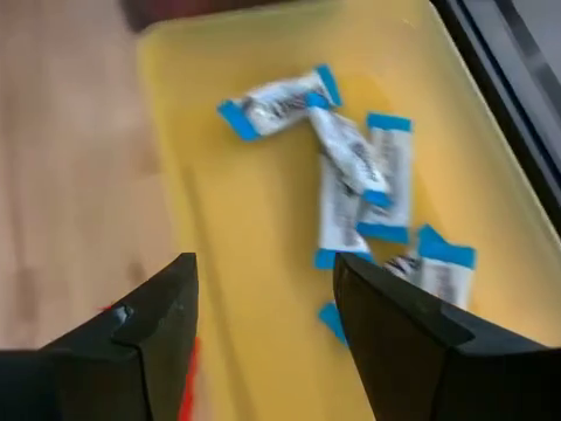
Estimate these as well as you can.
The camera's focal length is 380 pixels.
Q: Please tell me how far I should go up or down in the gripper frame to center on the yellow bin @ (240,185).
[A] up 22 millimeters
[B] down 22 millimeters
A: B
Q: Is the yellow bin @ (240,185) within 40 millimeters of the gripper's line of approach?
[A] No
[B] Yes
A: B
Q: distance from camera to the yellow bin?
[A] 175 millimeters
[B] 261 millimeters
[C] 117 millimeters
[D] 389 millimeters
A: B
